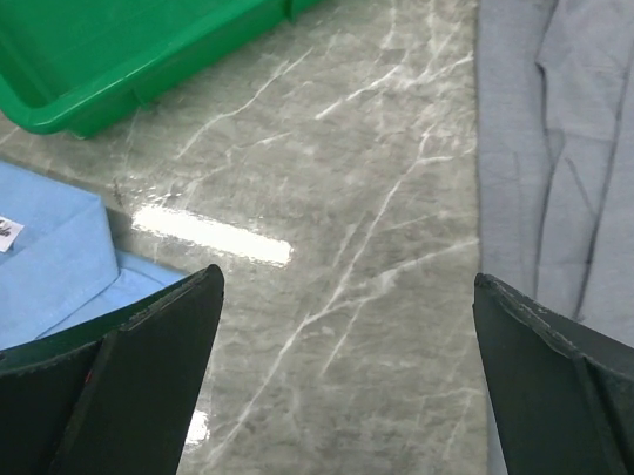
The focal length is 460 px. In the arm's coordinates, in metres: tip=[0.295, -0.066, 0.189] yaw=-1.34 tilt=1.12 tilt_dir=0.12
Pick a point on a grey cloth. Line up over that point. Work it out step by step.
Grey cloth: pixel (609, 66)
Going straight down, the gripper lands at: (297, 306)
Error right in the image ~ 0.263 m
Error up in the image ~ 0.217 m
Image right, in the arm's axes = (cos(yaw), sin(yaw)) = (cos(-1.34), sin(-1.34)) = (0.229, -0.973)
Image up, in the arm's axes = (-sin(yaw), cos(yaw)) = (0.973, 0.229)
Move = error right * image right + error up * image up = 0.263 * (0.229, -0.973) + 0.217 * (0.973, 0.229) = (0.271, -0.206) m
Goal = tip + move = (0.295, -0.066) + (0.271, -0.206) = (0.566, -0.272) m
Distance to move = sqrt(0.271**2 + (-0.206)**2) = 0.340 m
Lined up before moving (within 0.02 m)? 0.340 >= 0.02, so no
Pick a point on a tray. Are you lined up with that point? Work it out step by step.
Tray: pixel (101, 25)
Going straight down, the gripper lands at: (297, 306)
Error right in the image ~ -0.149 m
Error up in the image ~ 0.192 m
Image right, in the arm's axes = (cos(yaw), sin(yaw)) = (cos(-1.34), sin(-1.34)) = (0.229, -0.973)
Image up, in the arm's axes = (-sin(yaw), cos(yaw)) = (0.973, 0.229)
Move = error right * image right + error up * image up = -0.149 * (0.229, -0.973) + 0.192 * (0.973, 0.229) = (0.153, 0.189) m
Goal = tip + move = (0.295, -0.066) + (0.153, 0.189) = (0.448, 0.123) m
Distance to move = sqrt(0.153**2 + 0.189**2) = 0.243 m
Lined up (within 0.02 m)? 0.243 >= 0.02, so no
